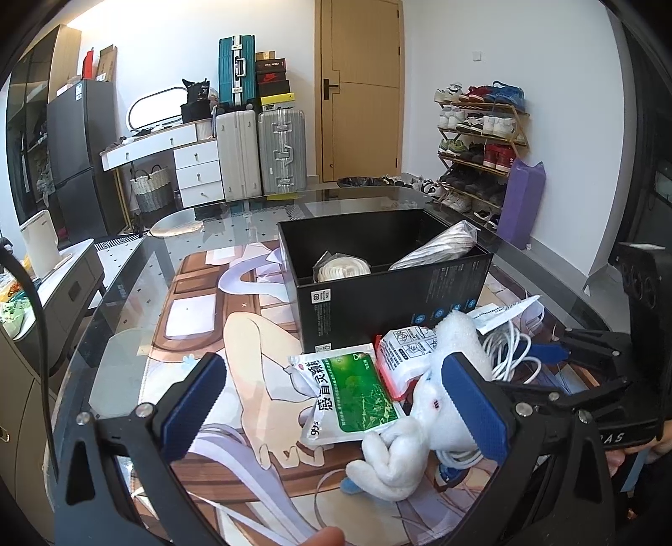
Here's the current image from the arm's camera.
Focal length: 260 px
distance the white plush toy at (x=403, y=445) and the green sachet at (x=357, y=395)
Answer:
2.1 inches
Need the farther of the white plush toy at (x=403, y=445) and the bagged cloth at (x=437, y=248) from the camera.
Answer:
the bagged cloth
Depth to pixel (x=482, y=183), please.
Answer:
58.3 inches
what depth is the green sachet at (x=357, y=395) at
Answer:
6.4 inches
